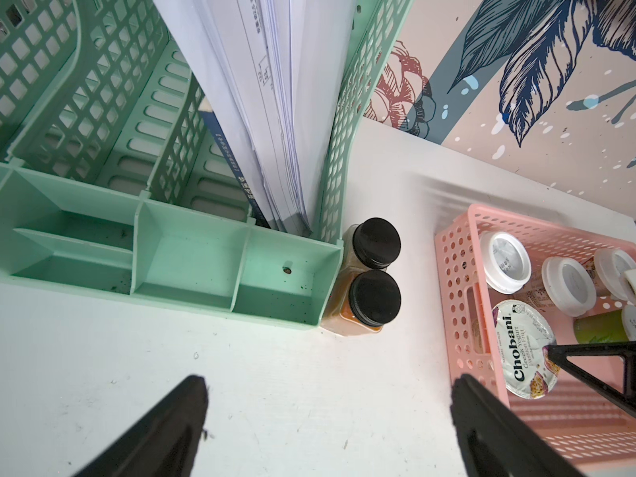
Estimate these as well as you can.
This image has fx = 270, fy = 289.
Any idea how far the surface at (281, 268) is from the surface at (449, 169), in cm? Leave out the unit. 33.6
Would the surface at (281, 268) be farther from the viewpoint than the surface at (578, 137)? No
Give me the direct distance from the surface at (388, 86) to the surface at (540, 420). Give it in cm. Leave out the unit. 47.8
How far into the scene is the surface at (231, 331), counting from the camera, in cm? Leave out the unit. 27.6
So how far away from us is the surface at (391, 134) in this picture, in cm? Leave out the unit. 43.7
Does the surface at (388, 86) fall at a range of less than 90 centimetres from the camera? Yes
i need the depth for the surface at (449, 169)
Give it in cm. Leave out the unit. 45.0
